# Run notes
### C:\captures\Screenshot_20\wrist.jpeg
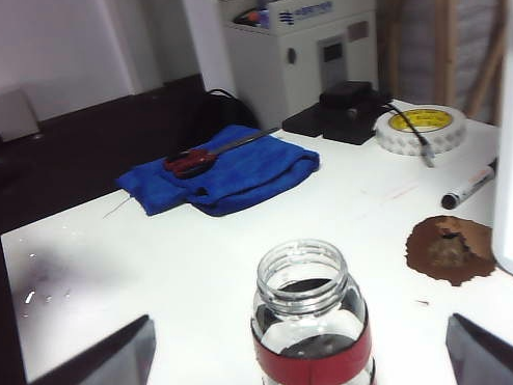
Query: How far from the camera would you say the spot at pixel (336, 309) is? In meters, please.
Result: 0.23 m
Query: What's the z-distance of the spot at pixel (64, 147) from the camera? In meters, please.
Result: 3.07 m
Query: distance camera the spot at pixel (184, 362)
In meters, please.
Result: 0.37 m
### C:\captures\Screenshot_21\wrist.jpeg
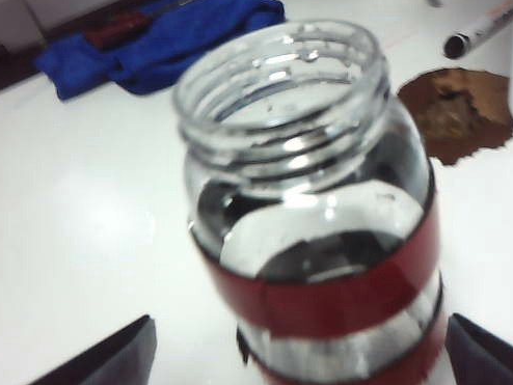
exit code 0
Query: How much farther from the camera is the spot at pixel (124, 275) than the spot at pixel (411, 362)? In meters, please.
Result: 0.13 m
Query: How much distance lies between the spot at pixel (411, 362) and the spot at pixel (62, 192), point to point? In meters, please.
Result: 0.28 m
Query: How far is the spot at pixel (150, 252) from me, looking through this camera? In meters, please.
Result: 0.27 m
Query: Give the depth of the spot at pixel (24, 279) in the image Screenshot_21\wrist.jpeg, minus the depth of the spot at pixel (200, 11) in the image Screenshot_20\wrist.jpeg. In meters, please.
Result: -1.88 m
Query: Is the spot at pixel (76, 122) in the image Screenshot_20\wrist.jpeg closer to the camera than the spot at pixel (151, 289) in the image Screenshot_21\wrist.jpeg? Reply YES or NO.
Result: NO
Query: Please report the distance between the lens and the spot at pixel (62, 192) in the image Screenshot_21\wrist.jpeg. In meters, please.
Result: 0.34 m
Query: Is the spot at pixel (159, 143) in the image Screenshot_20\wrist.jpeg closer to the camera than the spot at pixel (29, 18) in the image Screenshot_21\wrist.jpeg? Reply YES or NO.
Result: YES
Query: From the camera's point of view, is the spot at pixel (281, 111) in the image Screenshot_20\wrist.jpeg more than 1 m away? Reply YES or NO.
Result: YES
